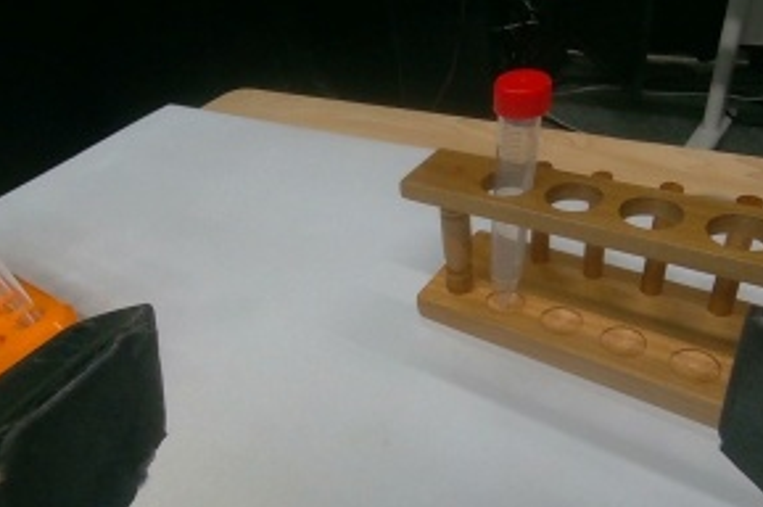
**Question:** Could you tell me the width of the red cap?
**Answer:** 2.0 centimetres

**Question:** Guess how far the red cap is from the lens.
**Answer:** 20.9 centimetres

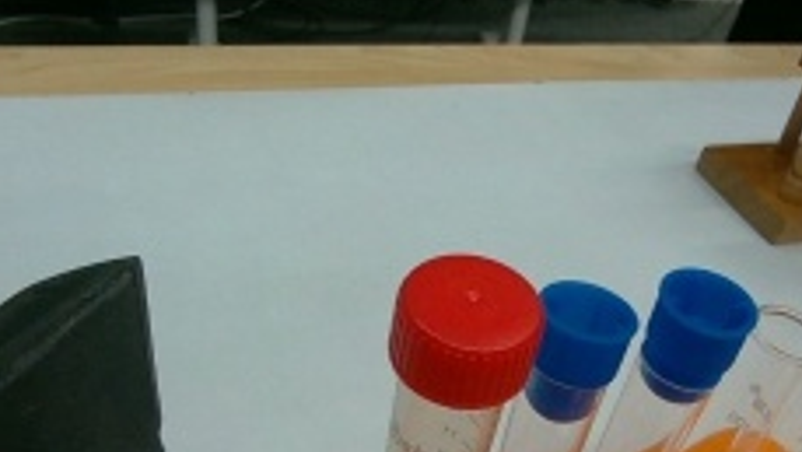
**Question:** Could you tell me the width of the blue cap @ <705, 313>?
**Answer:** 1.4 centimetres

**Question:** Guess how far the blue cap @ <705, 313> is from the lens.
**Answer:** 12.8 centimetres

